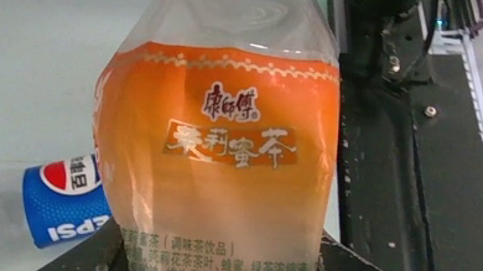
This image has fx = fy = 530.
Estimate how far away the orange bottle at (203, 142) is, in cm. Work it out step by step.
Physical size ~ 4.4 cm
Edge pixels: (95, 142), (336, 142)
Size in pixels = 336 - 95 = 241 px
Depth = focal length * physical size / size in pixels = 530 * 4.4 / 241 = 9.7 cm
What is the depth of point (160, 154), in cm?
9.2
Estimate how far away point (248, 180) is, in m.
0.091
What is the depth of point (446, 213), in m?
0.411
